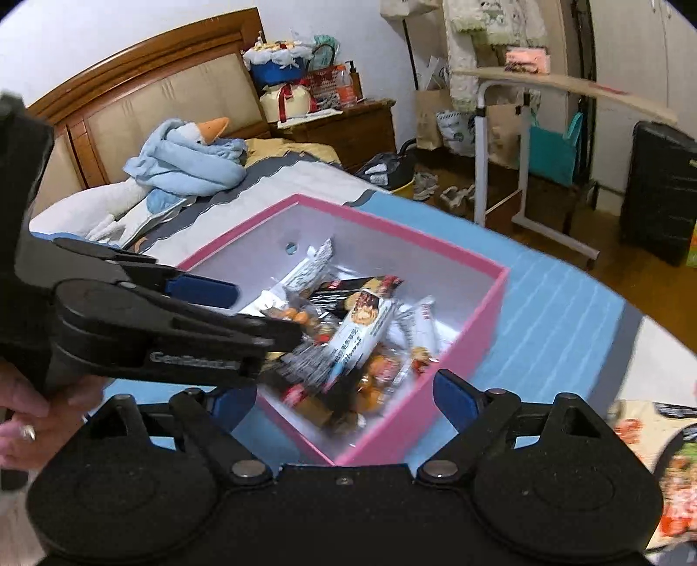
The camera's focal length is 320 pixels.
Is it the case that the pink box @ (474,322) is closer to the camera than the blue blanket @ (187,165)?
Yes.
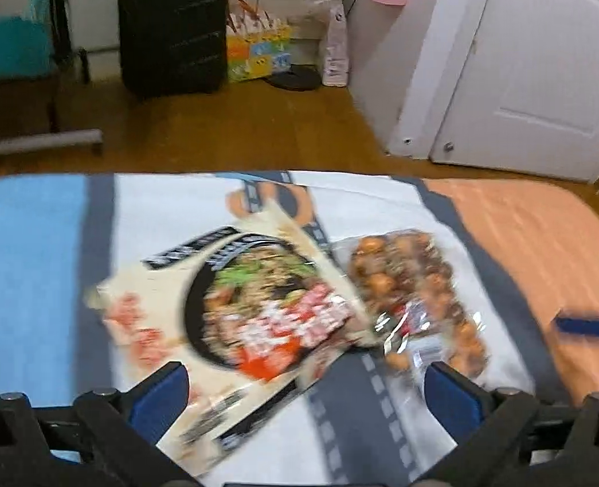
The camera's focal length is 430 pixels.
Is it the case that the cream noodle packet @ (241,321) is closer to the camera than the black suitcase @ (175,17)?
Yes.
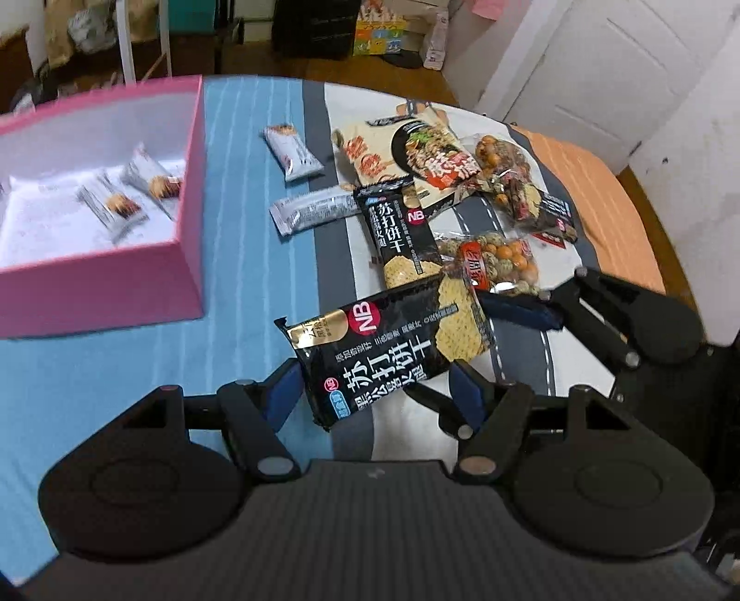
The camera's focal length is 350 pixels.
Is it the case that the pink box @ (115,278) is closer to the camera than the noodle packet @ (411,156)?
Yes.
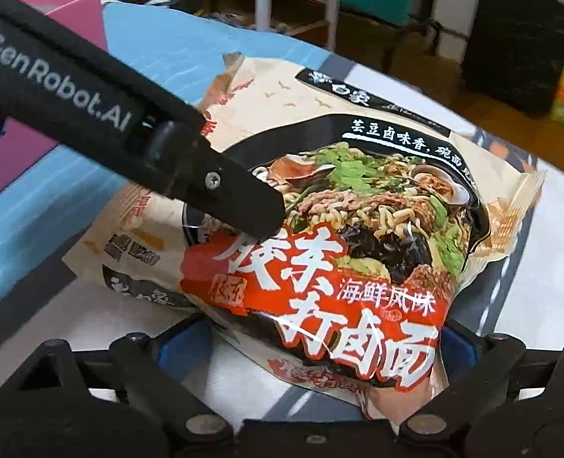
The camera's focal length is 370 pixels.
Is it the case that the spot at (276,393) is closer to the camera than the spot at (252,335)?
No.
